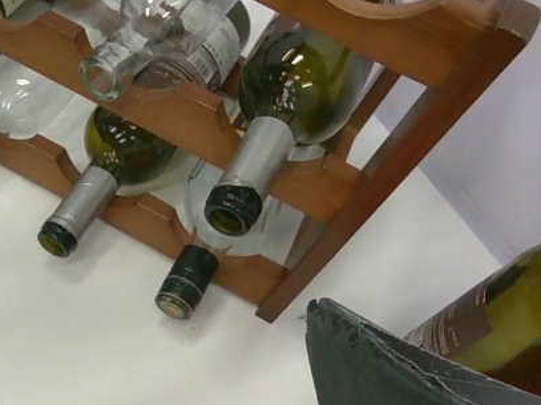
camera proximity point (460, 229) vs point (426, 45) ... Point (426, 45).
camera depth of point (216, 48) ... 492 millimetres.
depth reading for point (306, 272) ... 394 millimetres.
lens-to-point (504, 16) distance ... 262 millimetres.
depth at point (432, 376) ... 98 millimetres.
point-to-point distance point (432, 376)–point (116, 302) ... 340 millimetres.
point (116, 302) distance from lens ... 405 millimetres.
